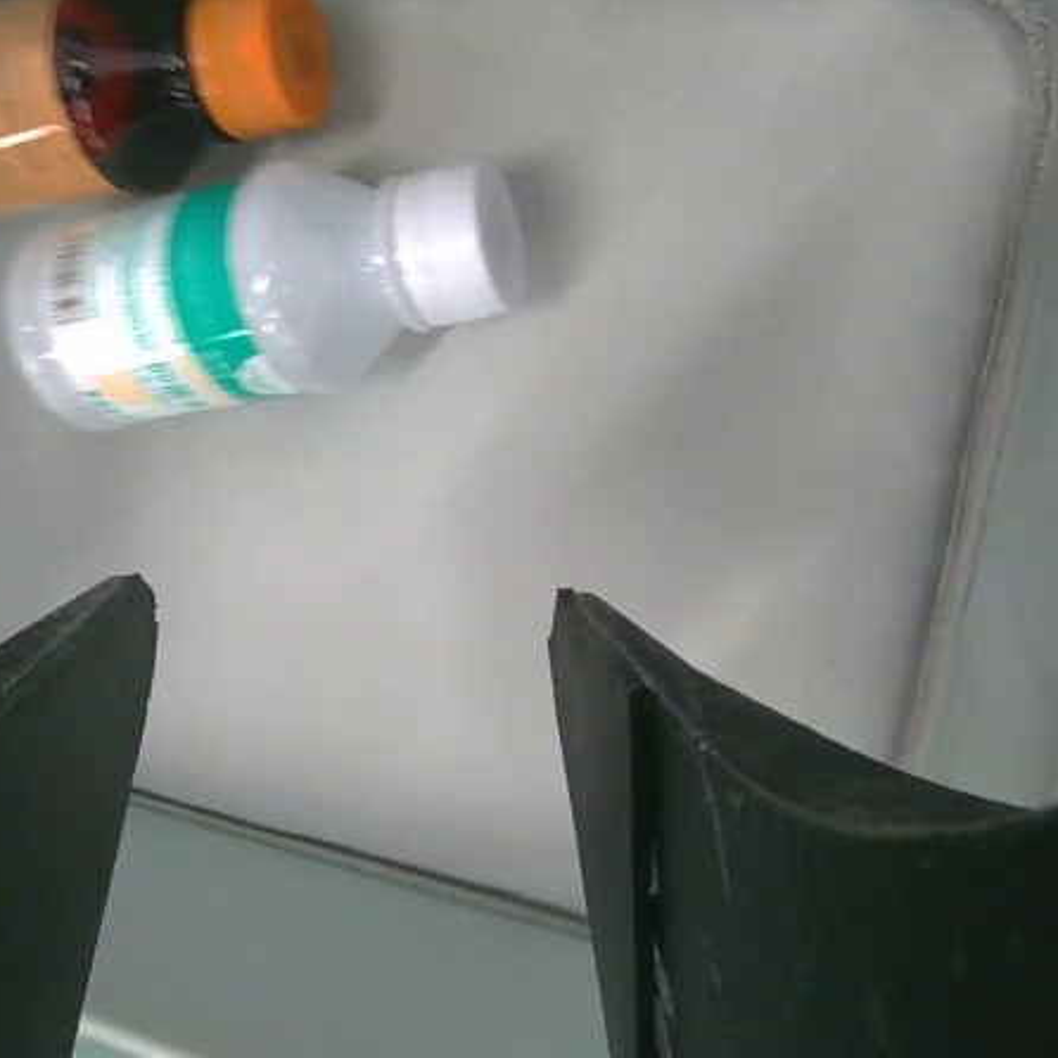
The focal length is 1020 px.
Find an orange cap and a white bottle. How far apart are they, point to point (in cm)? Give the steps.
Orange cap: pixel (255, 32), depth ≈ 18.4 cm
White bottle: pixel (226, 297), depth ≈ 19.0 cm
Gap in the image plane ≈ 4.8 cm
Depth gap = 19.0 - 18.4 = 0.6 cm
Total distance = √(gap in the image plane² + depth gap²) = √(4.8² + 0.6²) = 4.8 cm
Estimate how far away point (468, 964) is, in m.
0.23
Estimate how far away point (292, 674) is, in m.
0.25
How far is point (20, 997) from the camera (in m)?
0.10
